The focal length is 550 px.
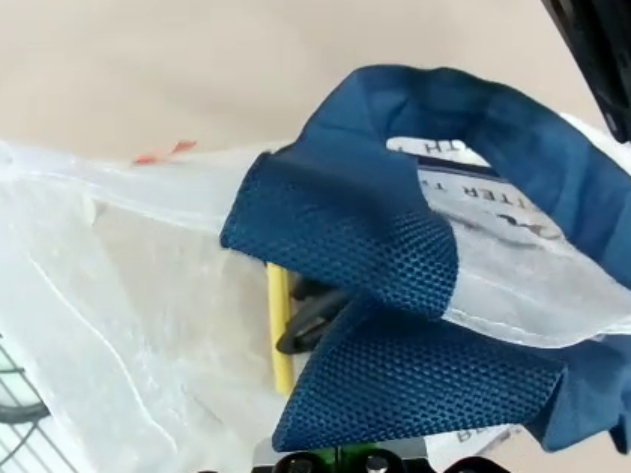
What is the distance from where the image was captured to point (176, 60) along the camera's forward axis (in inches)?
16.09

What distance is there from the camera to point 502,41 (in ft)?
1.289

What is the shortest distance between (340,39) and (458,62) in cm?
9.1

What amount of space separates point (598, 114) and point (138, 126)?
35.4cm

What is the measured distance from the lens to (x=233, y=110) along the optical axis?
394 mm

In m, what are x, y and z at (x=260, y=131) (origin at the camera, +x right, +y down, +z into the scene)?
(-0.039, -0.076, 0.389)

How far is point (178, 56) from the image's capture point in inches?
16.11

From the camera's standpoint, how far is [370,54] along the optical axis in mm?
397

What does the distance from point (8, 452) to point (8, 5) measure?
707mm

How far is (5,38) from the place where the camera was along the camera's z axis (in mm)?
439

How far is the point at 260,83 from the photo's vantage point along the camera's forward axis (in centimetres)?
39.7

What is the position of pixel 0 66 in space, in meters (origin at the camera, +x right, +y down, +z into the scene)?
(-0.291, -0.164, 0.435)

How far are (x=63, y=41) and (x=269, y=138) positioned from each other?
21.8cm

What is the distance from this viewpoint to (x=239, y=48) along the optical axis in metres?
0.404

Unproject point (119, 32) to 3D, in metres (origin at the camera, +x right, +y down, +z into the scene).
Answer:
(-0.163, -0.175, 0.421)

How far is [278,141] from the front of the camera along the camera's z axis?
15.23 inches

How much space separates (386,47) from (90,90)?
24.0cm
